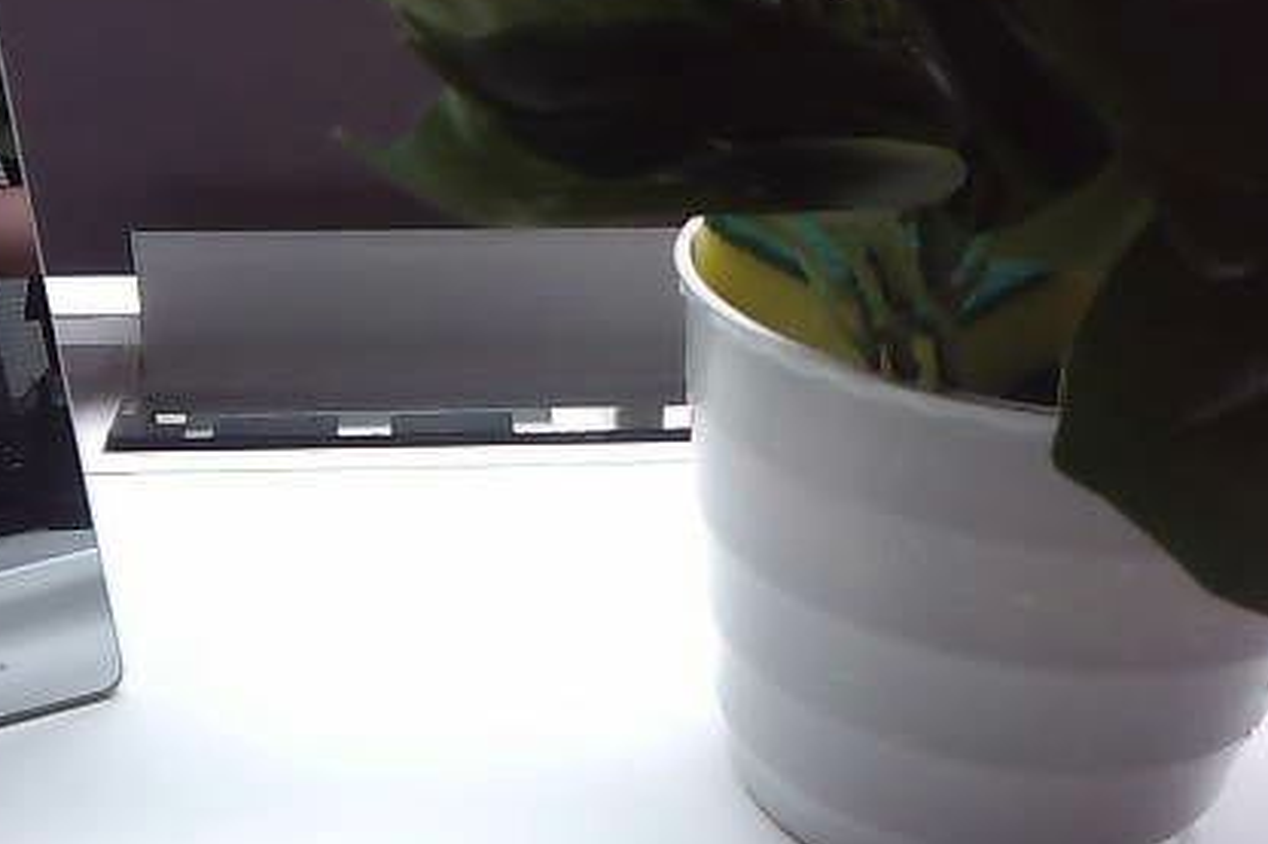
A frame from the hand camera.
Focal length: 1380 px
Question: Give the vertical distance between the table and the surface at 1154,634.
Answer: 89 mm

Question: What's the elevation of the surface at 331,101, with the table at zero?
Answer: 107 mm

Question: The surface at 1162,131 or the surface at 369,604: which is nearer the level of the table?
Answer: the surface at 369,604

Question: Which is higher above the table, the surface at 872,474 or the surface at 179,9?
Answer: the surface at 179,9

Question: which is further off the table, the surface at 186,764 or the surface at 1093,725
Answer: the surface at 1093,725

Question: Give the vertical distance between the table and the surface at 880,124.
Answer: 187 mm

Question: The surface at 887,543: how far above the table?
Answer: 102 mm

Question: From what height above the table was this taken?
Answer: 232 mm

